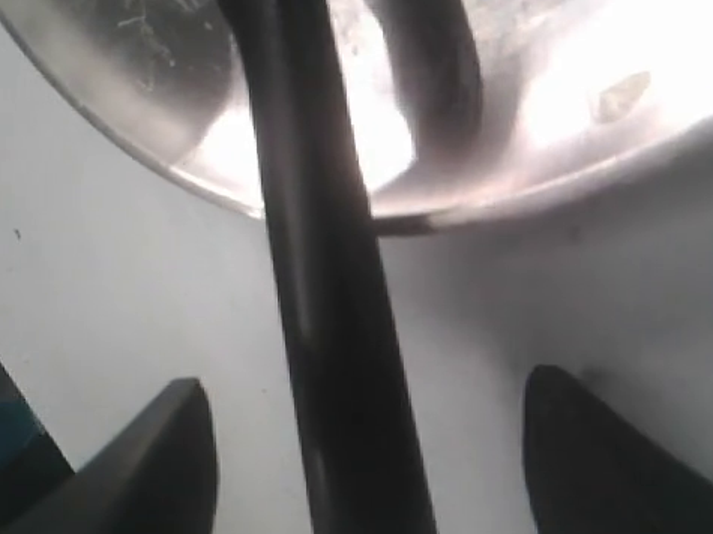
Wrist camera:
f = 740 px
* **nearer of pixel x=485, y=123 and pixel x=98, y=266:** pixel x=485, y=123
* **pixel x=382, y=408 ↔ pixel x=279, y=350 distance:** 6.9 centimeters
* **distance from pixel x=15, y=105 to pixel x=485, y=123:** 16.5 centimeters
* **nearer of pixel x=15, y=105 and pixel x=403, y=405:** pixel x=403, y=405
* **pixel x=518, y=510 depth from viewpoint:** 13.9 centimeters
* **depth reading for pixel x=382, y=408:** 10.9 centimeters
